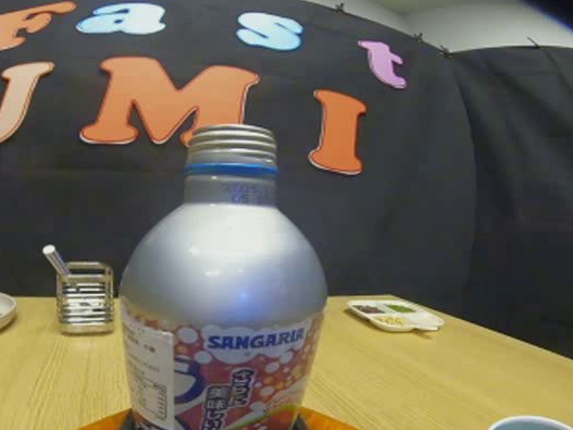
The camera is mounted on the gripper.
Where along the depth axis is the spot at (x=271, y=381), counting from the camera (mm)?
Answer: roughly 92 mm
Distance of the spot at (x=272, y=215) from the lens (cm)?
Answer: roughly 10.9 cm
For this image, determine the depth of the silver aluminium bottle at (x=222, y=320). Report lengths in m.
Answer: roughly 0.084 m
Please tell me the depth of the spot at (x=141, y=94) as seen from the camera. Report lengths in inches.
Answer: roughly 30.4 in
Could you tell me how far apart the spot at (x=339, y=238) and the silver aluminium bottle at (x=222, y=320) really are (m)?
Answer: roughly 0.851 m
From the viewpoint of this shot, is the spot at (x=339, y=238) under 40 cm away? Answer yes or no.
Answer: no
